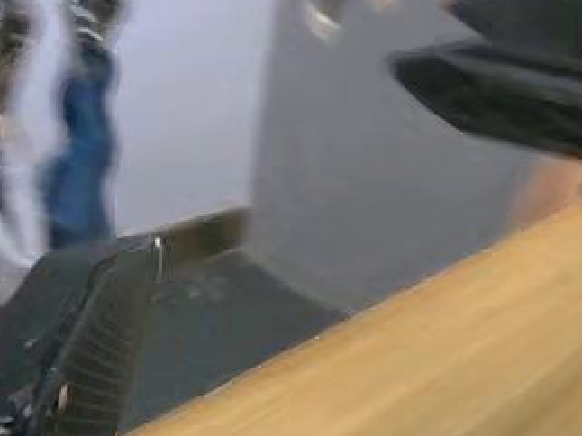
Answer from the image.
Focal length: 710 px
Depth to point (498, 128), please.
Somewhere near 19.2 cm.
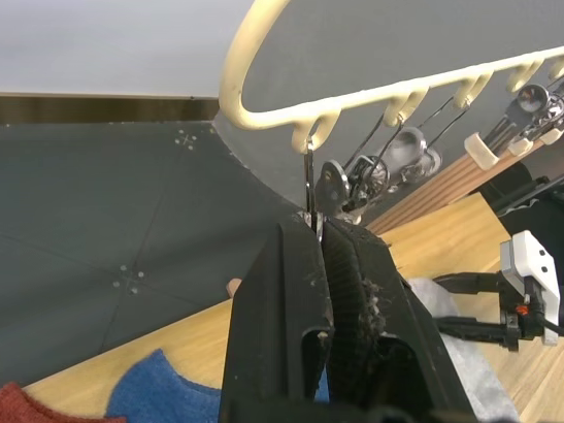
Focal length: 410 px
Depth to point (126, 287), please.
Somewhere near 98.5 cm.
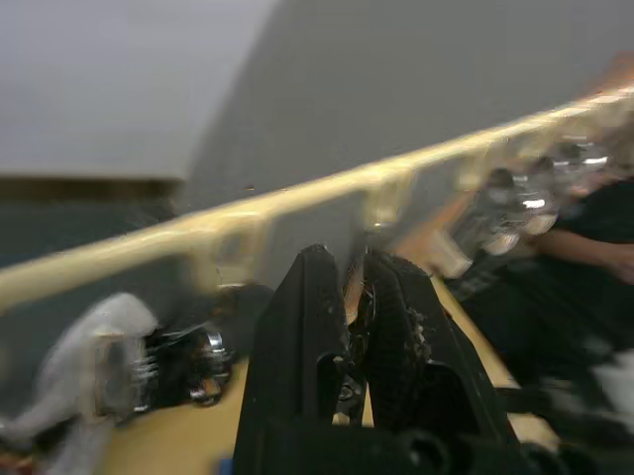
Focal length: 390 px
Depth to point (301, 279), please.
Somewhere near 7.6 cm.
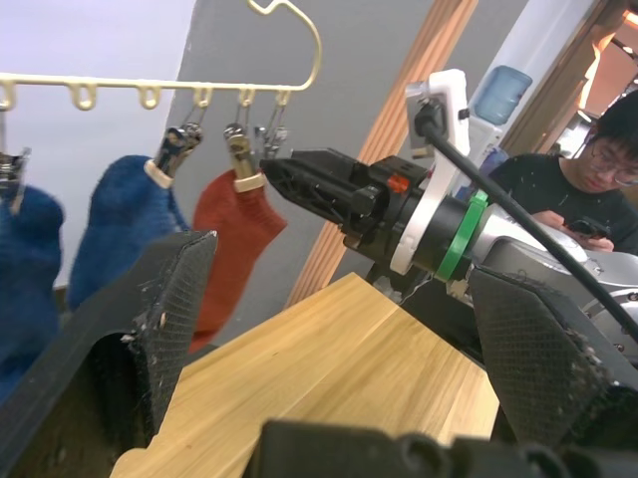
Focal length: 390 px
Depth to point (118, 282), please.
Somewhere near 7.1 cm.
